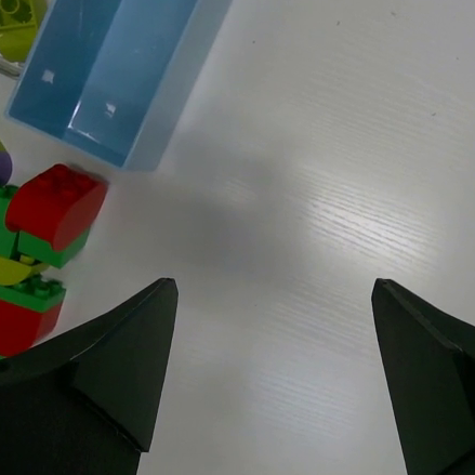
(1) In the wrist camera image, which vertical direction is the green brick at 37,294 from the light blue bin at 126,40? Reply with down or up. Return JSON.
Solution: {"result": "down"}
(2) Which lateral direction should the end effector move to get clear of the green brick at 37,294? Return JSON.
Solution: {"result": "right"}
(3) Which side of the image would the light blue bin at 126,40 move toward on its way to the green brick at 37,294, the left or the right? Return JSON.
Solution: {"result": "left"}
